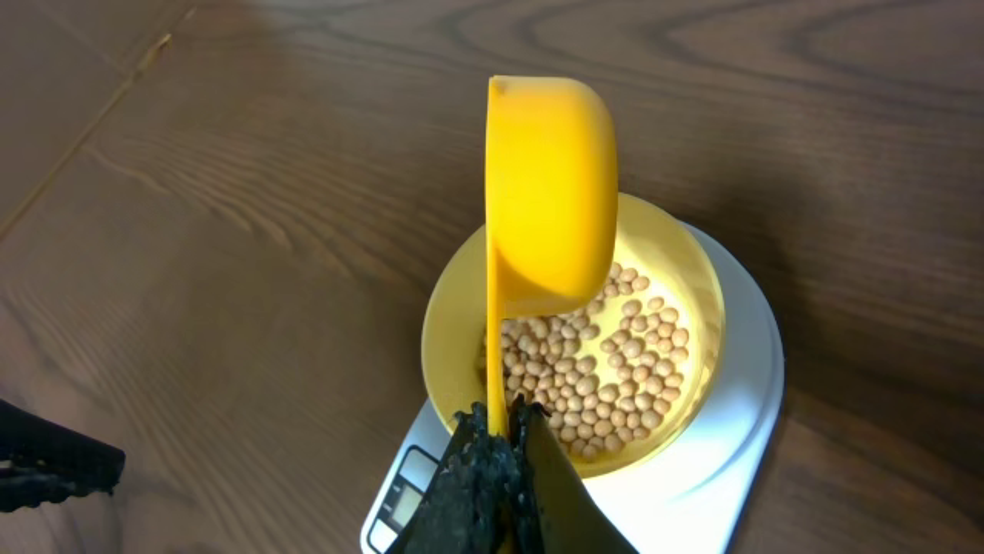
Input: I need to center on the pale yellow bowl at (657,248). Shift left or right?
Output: right
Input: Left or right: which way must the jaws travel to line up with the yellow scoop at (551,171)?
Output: right
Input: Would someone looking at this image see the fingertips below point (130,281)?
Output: yes
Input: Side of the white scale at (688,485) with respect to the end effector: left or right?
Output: right
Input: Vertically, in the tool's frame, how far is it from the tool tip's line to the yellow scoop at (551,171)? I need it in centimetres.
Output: up: 4.8 cm
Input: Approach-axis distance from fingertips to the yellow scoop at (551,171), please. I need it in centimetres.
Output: 3.0 cm
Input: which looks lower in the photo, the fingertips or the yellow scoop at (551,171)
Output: the fingertips
